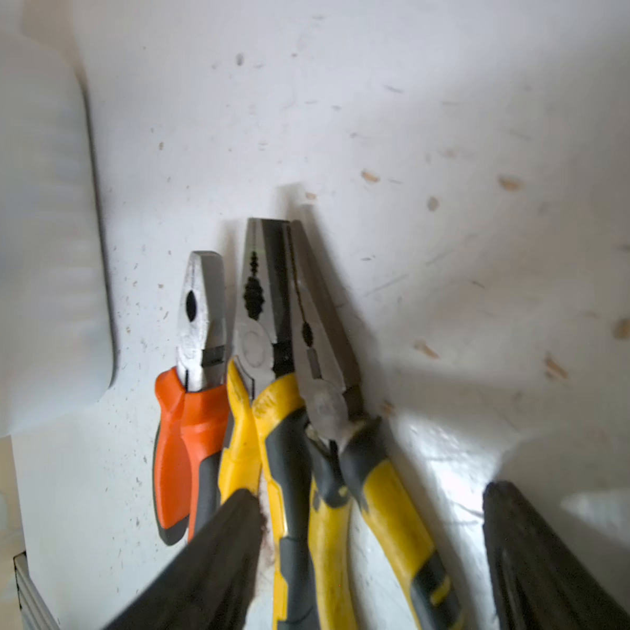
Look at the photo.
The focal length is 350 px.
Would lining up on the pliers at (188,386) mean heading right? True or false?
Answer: false
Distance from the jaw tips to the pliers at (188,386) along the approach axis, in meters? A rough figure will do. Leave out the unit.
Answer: 0.06
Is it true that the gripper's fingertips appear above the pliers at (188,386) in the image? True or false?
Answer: false
